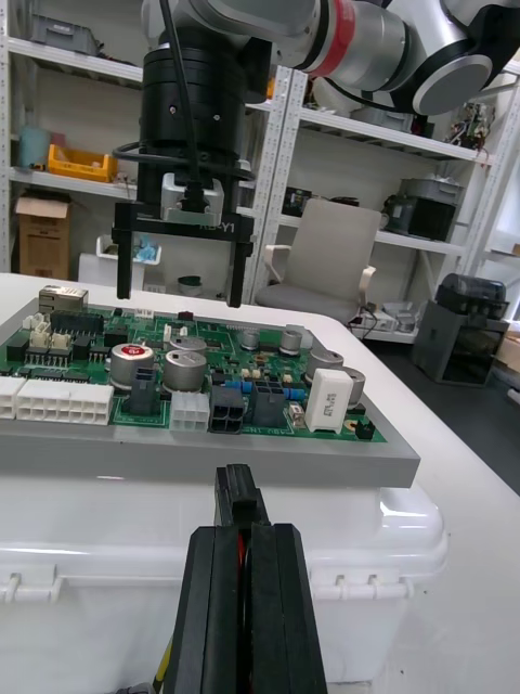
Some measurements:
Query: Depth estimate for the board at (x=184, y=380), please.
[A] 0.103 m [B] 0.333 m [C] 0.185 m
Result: [C] 0.185 m
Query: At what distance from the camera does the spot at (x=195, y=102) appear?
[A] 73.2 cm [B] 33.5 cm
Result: [B] 33.5 cm
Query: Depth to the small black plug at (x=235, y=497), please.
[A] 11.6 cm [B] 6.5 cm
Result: [A] 11.6 cm
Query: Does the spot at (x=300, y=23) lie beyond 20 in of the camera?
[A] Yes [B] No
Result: [B] No
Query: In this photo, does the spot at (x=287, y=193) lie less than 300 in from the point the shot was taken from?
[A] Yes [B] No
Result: [A] Yes
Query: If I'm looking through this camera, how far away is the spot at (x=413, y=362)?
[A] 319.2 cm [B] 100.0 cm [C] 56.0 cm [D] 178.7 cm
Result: [A] 319.2 cm
